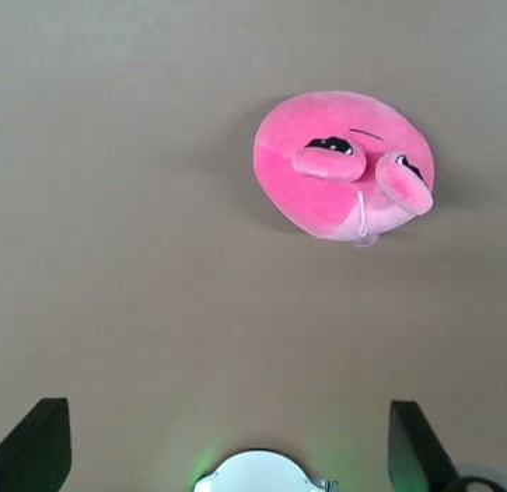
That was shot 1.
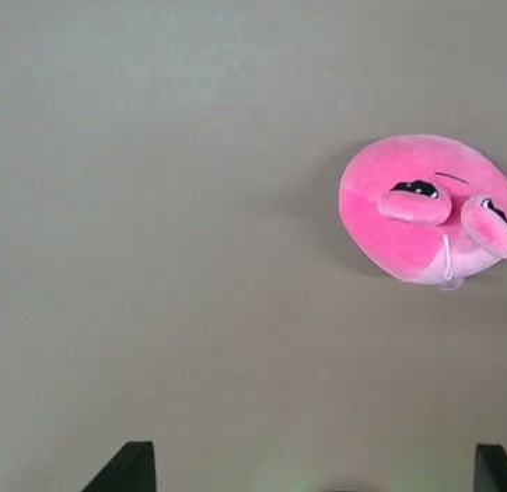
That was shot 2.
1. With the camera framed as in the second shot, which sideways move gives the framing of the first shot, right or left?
Right.
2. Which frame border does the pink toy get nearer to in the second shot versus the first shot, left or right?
Right.
